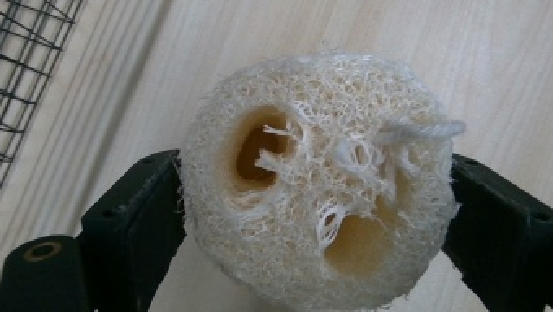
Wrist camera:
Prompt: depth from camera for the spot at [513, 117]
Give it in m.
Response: About 0.158 meters from the camera.

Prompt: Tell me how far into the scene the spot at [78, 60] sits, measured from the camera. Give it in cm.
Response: Roughly 15.6 centimeters.

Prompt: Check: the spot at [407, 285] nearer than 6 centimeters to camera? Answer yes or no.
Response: no

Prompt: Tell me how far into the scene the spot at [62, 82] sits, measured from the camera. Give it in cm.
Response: It's about 15.5 centimeters away.

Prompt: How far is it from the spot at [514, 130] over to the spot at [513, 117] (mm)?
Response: 6 millimeters

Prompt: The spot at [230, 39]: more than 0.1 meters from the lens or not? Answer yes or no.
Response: yes

